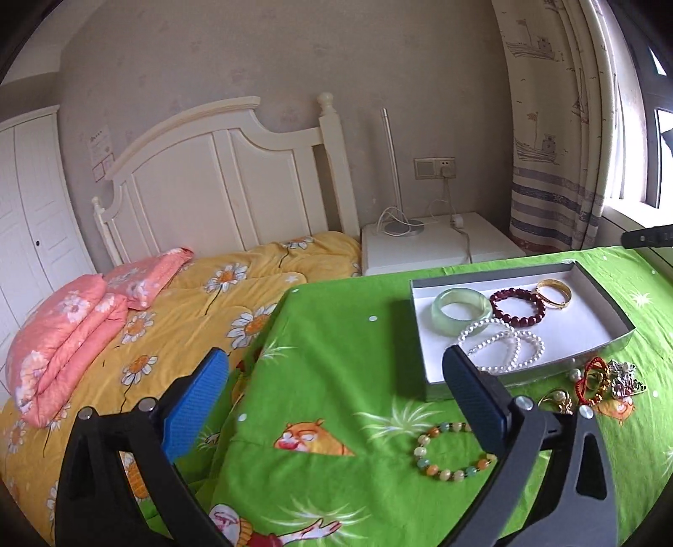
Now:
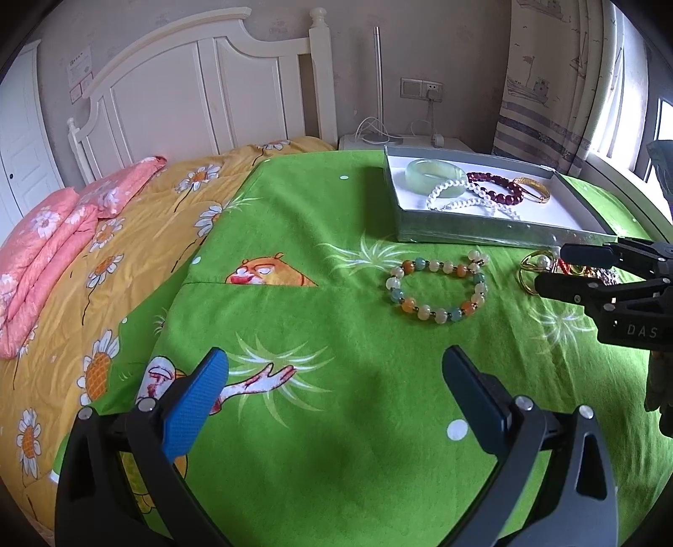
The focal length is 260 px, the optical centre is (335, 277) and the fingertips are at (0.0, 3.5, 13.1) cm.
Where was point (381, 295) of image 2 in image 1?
[410, 461]
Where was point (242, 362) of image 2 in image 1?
[297, 517]
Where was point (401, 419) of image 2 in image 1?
out of view
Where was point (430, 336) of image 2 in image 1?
[449, 492]
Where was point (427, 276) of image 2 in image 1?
[451, 437]
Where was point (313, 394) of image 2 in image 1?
[355, 540]
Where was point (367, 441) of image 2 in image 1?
out of view
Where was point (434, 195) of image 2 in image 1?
[459, 343]
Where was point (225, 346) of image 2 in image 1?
[281, 503]
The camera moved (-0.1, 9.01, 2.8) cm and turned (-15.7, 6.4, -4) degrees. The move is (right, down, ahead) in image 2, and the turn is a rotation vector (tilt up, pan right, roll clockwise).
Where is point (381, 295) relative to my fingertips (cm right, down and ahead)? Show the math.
Same point in image 1: (410, 461)
Lens distortion: too large to triangulate
Depth ≈ 17.9 cm
Right of the camera = (x - centre x) * depth / focal length = (381 - 335) * 17.9 / 260 = 3.2 cm
Down from the camera = (y - centre y) * depth / focal length = (295 - 277) * 17.9 / 260 = 1.2 cm
From the fingertips = (right, down, depth) - fingertips = (3.2, 1.2, 17.9) - (0.0, 3.5, 13.1) = (3.2, -2.3, 4.8) cm
Between the fingers? no
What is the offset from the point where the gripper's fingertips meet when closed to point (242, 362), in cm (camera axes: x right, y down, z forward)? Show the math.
Same point in image 1: (297, 517)
Lens distortion: too large to triangulate
Depth ≈ 15.1 cm
Right of the camera ≈ -5.9 cm
Down from the camera ≈ 5.4 cm
From the fingertips = (right, down, depth) - fingertips = (-5.9, 5.4, 15.1) - (0.0, 3.5, 13.1) = (-5.9, 1.9, 2.0) cm
Between the fingers? no
